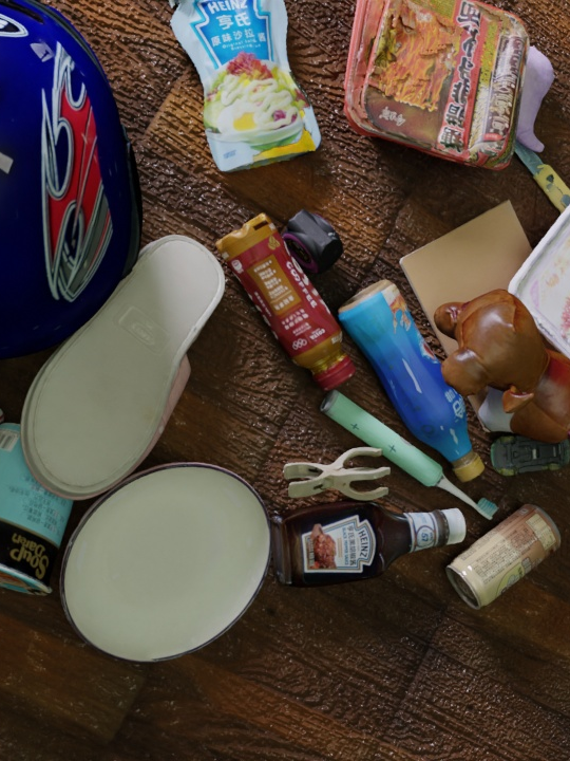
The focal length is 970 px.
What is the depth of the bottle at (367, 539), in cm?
96.4
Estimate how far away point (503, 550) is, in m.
0.98
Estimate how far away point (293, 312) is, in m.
0.90
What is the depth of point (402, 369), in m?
0.94
